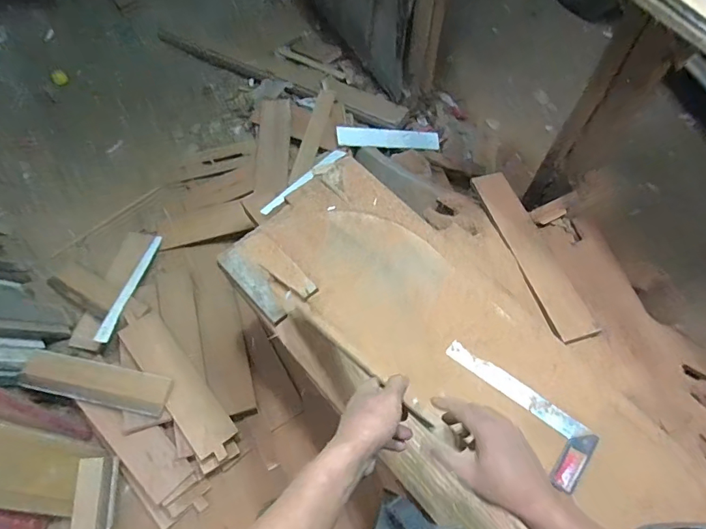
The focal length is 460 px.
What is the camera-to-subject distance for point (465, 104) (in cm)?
216.1

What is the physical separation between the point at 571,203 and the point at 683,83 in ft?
4.055

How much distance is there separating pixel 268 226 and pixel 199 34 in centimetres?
181.3

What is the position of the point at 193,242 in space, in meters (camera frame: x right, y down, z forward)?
(-0.573, -0.082, 1.700)

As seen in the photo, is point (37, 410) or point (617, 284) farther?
point (37, 410)

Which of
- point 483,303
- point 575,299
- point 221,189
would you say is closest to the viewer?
point 483,303

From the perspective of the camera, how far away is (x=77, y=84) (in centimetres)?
218.1

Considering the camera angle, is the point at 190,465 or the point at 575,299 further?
the point at 190,465

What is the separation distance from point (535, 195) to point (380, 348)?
0.767 metres

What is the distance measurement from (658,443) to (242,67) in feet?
6.744

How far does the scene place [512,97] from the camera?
213.8 centimetres

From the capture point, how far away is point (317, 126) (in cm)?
176.3

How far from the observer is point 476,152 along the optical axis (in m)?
2.201

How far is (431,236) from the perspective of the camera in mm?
1036

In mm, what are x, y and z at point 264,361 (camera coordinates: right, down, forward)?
(-279, 311, 1489)

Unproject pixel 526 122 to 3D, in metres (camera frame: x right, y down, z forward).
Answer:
(0.830, -0.681, 2.155)

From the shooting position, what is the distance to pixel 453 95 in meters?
2.140

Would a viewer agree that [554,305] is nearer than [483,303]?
No

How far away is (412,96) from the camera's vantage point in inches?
70.14

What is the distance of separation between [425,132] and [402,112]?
13.2cm

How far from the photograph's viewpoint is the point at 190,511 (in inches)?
52.77

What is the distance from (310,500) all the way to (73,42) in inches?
99.70

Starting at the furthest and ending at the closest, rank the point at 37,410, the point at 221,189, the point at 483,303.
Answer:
the point at 221,189 > the point at 37,410 > the point at 483,303
